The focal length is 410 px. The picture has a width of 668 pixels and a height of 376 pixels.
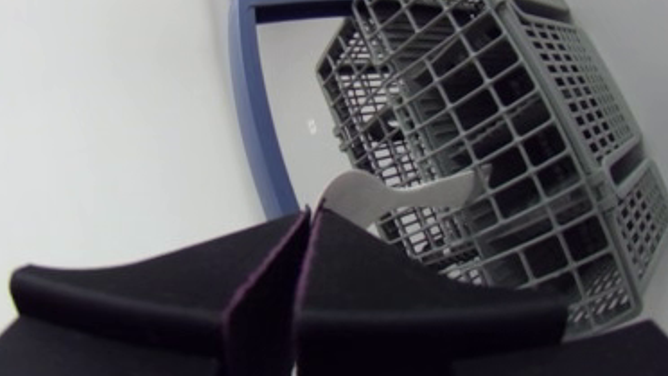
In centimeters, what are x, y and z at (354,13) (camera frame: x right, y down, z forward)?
(1.2, -10.2, 22.3)

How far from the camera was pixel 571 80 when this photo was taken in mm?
172

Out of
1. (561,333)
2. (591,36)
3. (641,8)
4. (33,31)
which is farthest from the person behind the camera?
(33,31)

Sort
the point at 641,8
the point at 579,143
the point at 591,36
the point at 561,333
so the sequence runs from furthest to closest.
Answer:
the point at 591,36, the point at 641,8, the point at 579,143, the point at 561,333

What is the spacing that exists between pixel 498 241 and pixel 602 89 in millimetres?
111

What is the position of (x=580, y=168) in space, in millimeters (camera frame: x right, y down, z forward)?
(101, -4, 146)

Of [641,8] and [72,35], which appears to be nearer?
[641,8]

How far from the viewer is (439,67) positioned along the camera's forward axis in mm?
196

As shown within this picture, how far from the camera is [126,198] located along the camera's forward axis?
650 millimetres

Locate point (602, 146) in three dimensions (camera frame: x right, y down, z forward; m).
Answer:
(0.131, -0.014, 0.168)

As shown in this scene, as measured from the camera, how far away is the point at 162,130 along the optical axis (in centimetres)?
70.7

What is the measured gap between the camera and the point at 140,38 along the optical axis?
2.337 feet

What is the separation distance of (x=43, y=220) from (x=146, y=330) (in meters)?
0.70

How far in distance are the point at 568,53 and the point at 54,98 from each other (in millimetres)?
768

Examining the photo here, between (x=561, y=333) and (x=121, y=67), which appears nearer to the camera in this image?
(x=561, y=333)

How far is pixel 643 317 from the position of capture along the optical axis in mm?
226

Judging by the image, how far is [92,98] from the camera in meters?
0.64

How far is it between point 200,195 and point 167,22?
1.209 feet

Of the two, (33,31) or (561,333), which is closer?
(561,333)

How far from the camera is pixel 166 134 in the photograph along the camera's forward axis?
710 millimetres

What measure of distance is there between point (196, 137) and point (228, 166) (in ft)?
0.27

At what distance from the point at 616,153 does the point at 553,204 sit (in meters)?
0.05

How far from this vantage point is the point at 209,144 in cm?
75.0
